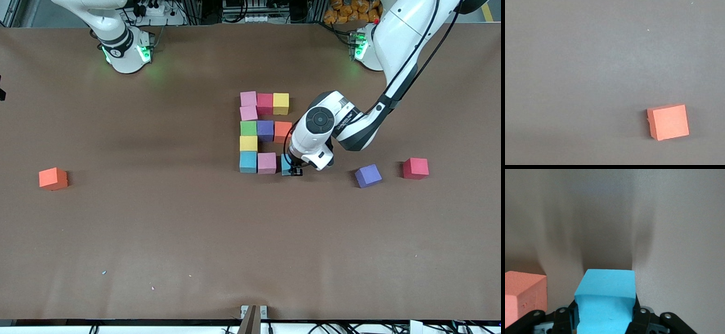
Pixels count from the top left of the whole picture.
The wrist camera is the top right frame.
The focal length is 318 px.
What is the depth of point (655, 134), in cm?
61.2
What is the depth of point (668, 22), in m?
0.637
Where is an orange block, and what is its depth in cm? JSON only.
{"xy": [668, 122], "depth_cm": 59.7}
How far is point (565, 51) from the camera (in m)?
0.638
